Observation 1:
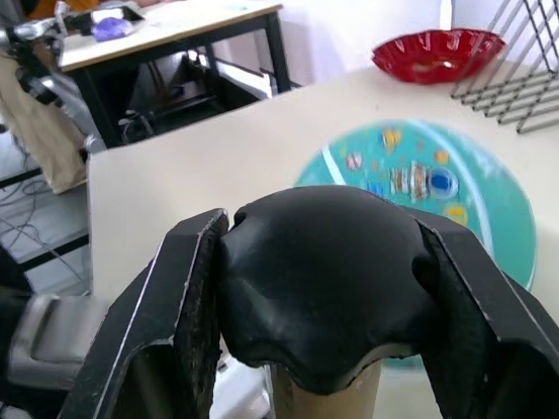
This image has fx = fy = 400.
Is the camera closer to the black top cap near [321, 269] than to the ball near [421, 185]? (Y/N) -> Y
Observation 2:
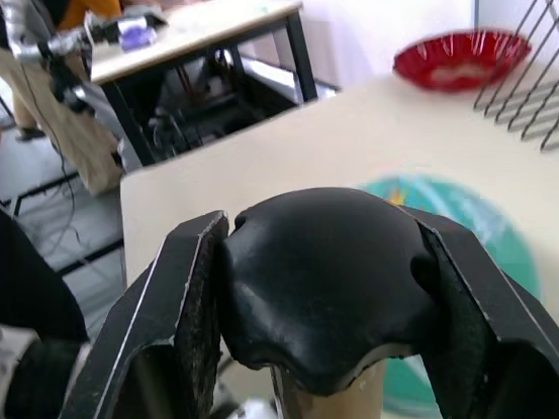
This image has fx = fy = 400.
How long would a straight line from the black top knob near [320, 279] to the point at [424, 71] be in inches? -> 31.9
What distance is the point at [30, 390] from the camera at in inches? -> 11.4
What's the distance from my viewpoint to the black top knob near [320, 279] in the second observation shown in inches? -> 2.6
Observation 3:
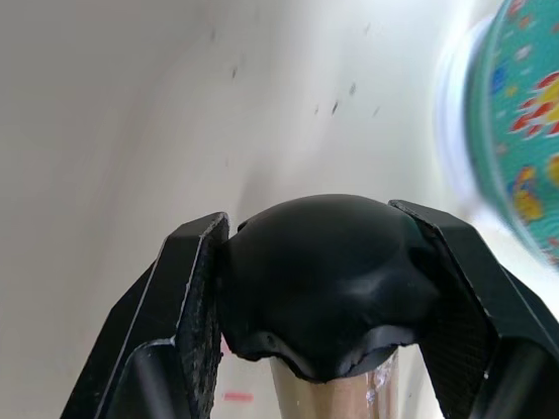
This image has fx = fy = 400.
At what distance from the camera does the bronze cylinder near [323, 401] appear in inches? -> 3.2
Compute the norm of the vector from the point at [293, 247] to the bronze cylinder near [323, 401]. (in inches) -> 1.4
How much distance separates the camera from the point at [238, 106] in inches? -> 5.7
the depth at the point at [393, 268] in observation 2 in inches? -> 2.7
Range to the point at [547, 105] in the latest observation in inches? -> 5.3
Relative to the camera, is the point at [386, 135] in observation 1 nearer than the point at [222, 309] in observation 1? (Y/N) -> N
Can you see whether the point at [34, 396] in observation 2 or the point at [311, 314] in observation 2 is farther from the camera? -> point at [34, 396] in observation 2
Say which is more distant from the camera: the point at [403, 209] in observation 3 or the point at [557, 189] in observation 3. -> point at [557, 189] in observation 3
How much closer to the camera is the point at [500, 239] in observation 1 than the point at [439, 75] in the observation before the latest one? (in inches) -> 21.5
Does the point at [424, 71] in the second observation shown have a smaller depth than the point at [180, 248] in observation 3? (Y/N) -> N
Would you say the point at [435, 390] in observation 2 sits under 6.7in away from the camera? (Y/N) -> Y
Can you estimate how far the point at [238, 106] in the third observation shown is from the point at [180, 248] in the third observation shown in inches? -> 3.3
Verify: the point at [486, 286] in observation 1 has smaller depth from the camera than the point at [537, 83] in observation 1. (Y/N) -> Y
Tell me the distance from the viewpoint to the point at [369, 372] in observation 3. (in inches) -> 2.9
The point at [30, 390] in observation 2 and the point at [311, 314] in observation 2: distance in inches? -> 12.5
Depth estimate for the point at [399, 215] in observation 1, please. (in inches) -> 3.2
